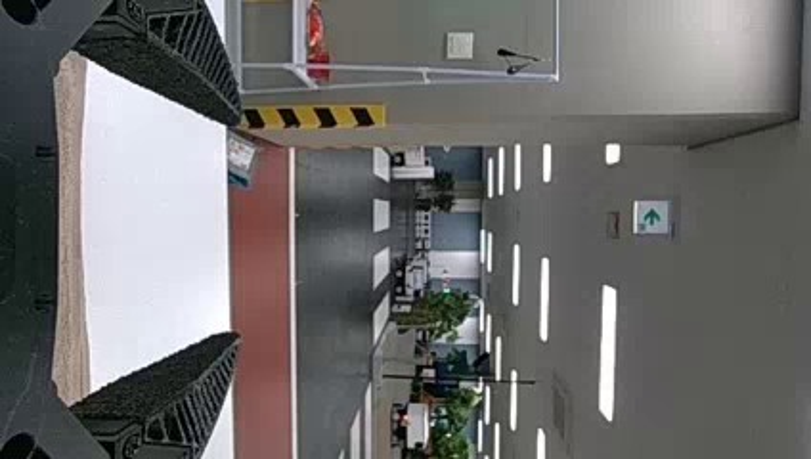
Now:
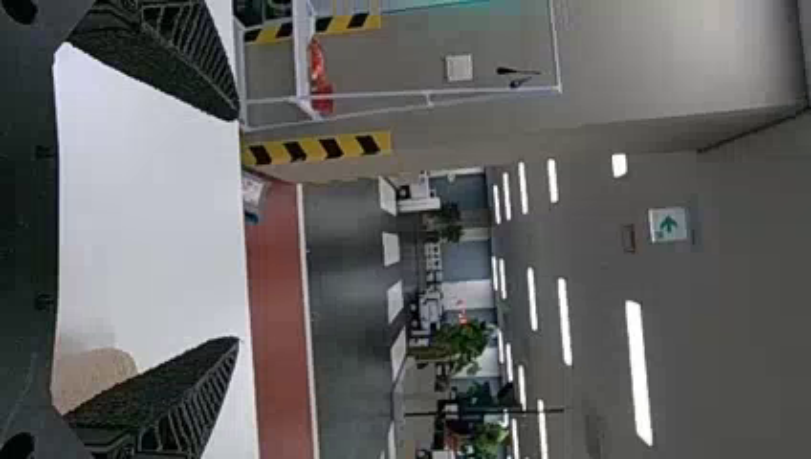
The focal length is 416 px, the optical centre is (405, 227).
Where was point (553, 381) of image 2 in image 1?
[528, 354]
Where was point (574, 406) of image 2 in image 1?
[545, 379]
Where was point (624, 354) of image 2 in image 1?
[596, 336]
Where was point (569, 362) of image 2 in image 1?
[544, 338]
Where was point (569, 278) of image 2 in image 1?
[552, 258]
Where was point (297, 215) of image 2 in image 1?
[288, 179]
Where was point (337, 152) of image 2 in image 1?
[331, 121]
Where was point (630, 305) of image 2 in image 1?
[607, 289]
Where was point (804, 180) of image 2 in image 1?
[782, 188]
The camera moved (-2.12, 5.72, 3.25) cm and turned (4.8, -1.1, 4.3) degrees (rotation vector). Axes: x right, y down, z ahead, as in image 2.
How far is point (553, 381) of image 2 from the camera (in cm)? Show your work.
Same point in image 1: (528, 354)
Lens distortion: small
Without the rotation = (528, 354) rotated by (-4.8, 1.1, -4.3) degrees = (551, 384)
Shift in y = 384 - 381 = 3 px, too small to triangulate
Depth ≈ 710.0 cm
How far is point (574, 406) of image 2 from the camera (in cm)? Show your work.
Same point in image 1: (545, 379)
Lens distortion: small
Without the rotation = (545, 379) rotated by (-4.8, 1.1, -4.3) degrees = (572, 409)
Shift in y = 409 - 406 = 3 px, too small to triangulate
Depth ≈ 596.3 cm
